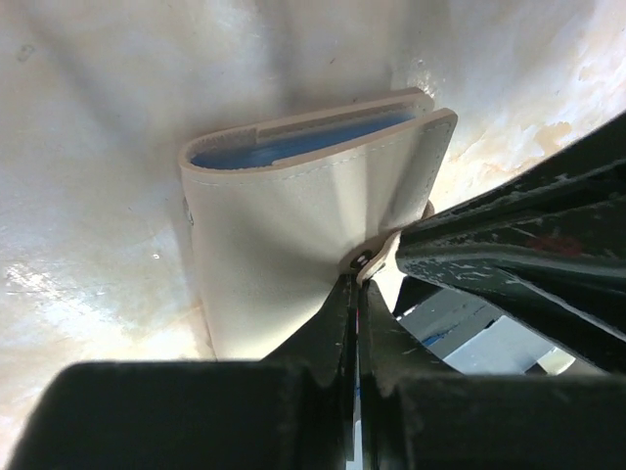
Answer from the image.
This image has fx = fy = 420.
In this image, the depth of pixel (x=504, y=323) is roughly 368 mm.
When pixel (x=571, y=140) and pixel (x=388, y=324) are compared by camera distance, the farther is pixel (x=571, y=140).
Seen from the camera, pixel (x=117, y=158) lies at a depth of 93 mm.
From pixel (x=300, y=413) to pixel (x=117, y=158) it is 77 mm.
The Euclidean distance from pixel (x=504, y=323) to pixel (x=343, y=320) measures 322 mm.
